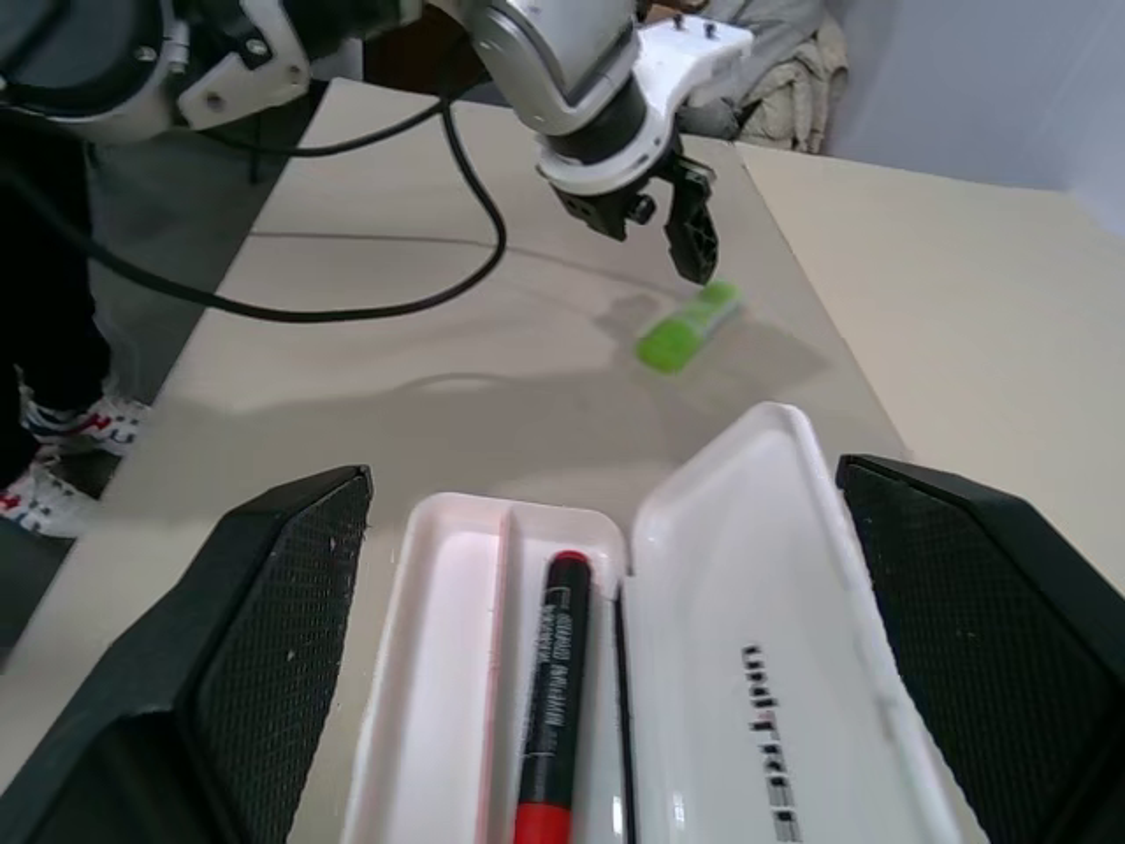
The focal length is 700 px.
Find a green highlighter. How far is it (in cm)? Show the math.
Pixel: (674, 341)
Opposite edges: (676, 311), (706, 341)
Size in pixels = sqrt((706 - 676)^2 + (341 - 311)^2) = 42 px
Physical size: about 2.6 cm
Distance = focal length * physical size / size in pixels = 700 * 2.6 / 42 = 43.3 cm
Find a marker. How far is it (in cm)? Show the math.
Pixel: (559, 651)
Opposite edges: (532, 696), (581, 700)
Size in pixels = sqrt((581 - 532)^2 + (700 - 696)^2) = 49 px
Physical size: about 1.7 cm
Distance = focal length * physical size / size in pixels = 700 * 1.7 / 49 = 24.3 cm
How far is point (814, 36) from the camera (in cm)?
117.7
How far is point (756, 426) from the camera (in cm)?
24.2
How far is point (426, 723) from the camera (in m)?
0.24
